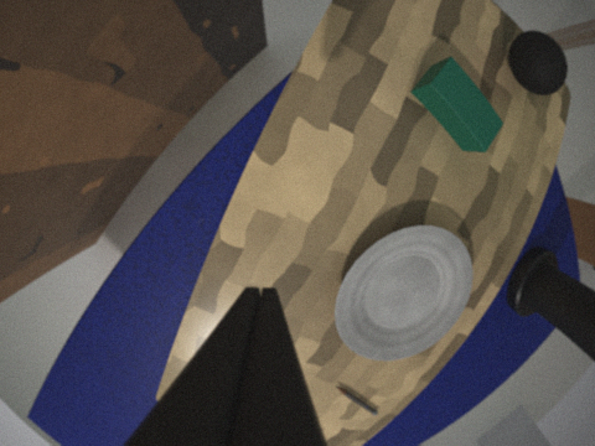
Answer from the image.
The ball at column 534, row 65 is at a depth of 15.0 cm.
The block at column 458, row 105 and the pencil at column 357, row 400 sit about 32.1 cm from each other.
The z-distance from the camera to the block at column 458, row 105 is 17.2 cm.
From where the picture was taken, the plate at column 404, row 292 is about 24.2 cm away.
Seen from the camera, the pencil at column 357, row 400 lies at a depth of 27.5 cm.
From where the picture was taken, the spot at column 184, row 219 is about 21.7 cm away.
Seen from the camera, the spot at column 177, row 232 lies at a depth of 22.0 cm.
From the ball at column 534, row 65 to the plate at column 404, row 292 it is 25.2 cm.
